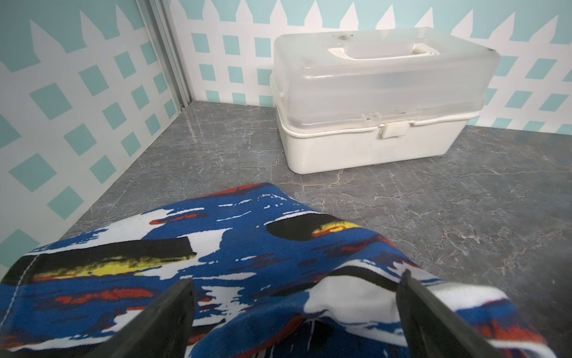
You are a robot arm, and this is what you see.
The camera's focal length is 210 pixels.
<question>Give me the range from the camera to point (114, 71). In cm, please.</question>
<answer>I'd estimate 33.9 centimetres.</answer>
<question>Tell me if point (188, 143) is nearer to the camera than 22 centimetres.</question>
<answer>No.</answer>
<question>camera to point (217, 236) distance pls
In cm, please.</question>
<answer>It's about 22.1 centimetres away.</answer>
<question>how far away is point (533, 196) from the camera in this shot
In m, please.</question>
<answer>Roughly 0.265 metres.</answer>
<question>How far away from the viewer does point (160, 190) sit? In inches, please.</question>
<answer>Close to 11.6 inches.</answer>
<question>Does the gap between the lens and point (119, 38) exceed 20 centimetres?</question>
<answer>Yes.</answer>
